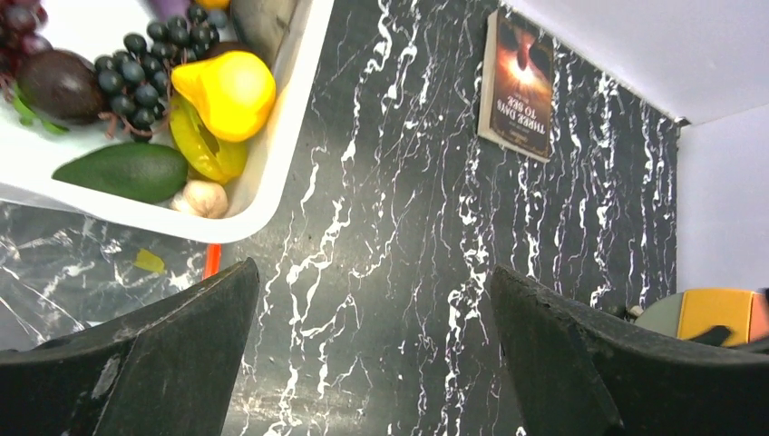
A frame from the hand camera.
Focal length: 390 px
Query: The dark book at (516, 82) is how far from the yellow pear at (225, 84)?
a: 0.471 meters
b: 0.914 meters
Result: a: 0.471 meters
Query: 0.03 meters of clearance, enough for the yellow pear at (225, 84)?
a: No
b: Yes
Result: a: No
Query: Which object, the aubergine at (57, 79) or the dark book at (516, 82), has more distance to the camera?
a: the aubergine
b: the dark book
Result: b: the dark book
